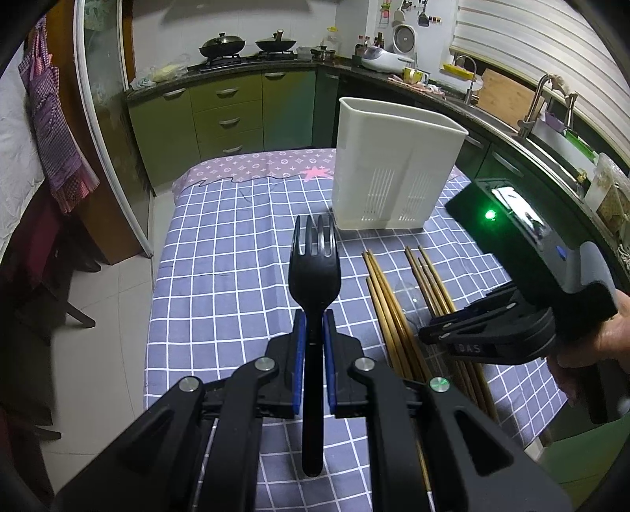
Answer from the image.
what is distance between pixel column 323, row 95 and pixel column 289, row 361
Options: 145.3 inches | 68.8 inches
68.8 inches
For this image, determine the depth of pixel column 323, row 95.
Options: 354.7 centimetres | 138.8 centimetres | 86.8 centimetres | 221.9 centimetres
138.8 centimetres
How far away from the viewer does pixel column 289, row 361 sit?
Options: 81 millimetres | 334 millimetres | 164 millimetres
81 millimetres
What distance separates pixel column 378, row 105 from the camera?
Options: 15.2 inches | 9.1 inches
9.1 inches
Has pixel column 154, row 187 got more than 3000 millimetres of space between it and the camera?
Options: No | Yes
No
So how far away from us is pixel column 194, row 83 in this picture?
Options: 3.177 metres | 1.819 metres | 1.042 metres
1.042 metres
